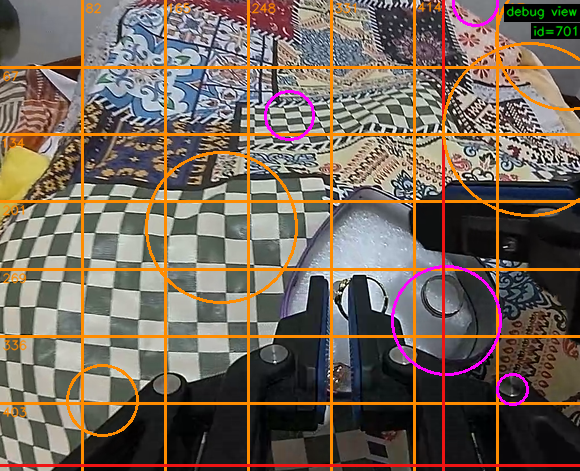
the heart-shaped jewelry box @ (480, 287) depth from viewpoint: 14.7 cm
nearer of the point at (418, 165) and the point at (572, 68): the point at (418, 165)
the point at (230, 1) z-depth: 43.5 cm
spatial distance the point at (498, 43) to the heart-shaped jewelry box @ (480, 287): 55.7 cm
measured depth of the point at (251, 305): 17.1 cm
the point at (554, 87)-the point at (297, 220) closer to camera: the point at (297, 220)
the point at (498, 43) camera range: 46.6 cm
